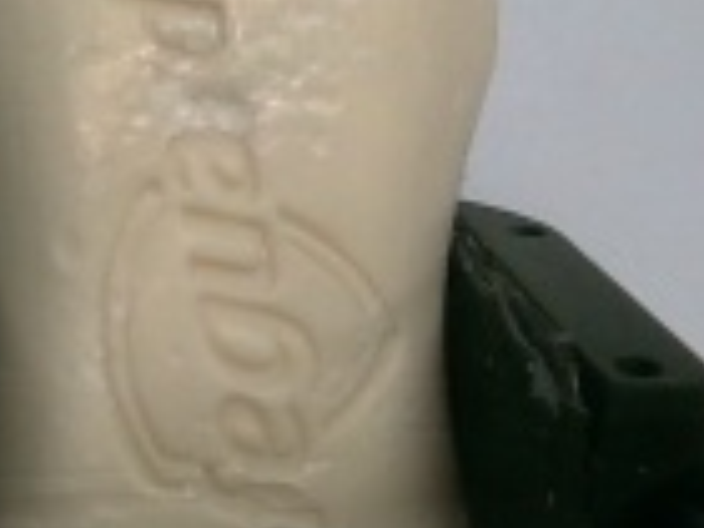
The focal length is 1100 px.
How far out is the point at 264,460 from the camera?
7.8 cm

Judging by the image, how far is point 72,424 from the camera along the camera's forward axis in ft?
0.25

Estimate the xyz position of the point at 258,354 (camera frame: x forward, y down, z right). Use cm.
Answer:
(7.9, 0.7, -0.7)

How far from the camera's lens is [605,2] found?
0.727 feet

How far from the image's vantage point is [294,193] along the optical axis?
8.1 cm

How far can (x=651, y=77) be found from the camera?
219 mm

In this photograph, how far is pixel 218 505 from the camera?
0.08 metres

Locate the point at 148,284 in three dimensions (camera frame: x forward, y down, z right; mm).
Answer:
(78, 1, -15)

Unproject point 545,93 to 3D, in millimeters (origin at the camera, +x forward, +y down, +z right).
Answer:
(213, -31, 34)

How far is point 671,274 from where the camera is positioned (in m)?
0.21

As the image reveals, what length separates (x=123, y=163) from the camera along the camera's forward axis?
3.08 inches

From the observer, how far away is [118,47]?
7.9 cm
